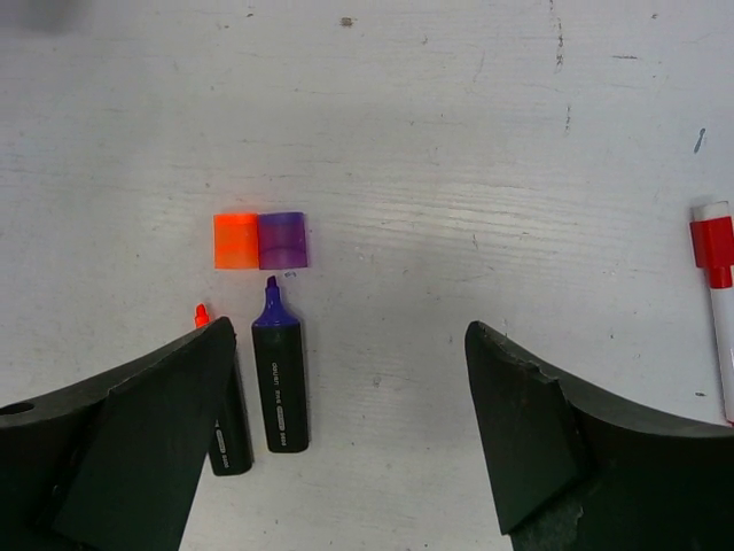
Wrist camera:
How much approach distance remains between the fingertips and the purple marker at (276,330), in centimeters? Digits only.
5.1
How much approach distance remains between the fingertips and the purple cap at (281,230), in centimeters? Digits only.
9.2
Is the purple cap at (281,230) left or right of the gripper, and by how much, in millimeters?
40 to the left
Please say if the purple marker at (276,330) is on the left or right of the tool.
left
